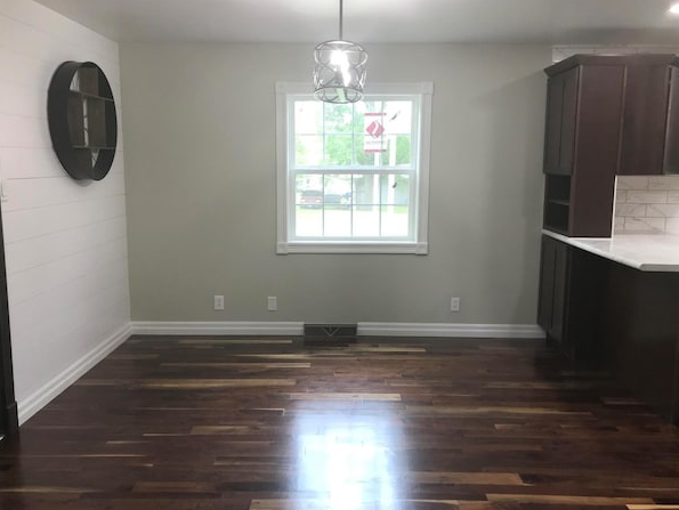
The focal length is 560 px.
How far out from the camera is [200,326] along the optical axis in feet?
16.0

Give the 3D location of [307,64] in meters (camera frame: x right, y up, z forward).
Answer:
(-0.26, 1.54, 4.52)

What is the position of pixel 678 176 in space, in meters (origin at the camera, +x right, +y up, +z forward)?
(2.77, 0.64, 4.55)

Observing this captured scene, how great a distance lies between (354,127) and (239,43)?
3.75 feet

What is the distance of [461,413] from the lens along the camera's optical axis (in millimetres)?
3345

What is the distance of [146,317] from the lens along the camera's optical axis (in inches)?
192

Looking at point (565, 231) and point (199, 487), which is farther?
point (565, 231)

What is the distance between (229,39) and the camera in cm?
436

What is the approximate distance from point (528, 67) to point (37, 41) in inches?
139

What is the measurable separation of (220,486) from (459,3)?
2.97 m

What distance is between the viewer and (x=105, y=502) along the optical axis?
2.48m

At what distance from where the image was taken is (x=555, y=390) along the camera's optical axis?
12.1ft

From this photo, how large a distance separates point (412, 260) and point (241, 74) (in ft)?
6.86

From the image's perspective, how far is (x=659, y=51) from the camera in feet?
14.5

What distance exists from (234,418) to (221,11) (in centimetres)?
254

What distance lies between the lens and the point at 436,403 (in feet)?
11.4

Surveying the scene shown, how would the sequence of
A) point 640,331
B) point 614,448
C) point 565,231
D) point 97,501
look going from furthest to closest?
point 565,231
point 640,331
point 614,448
point 97,501

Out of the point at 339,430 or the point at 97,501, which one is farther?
the point at 339,430

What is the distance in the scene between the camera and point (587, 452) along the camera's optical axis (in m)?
2.91

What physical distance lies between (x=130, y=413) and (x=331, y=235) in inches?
87.1

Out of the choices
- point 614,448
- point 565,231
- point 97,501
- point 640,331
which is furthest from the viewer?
point 565,231

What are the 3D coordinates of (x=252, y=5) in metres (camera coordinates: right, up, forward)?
(-0.53, 1.53, 3.42)

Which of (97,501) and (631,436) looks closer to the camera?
(97,501)
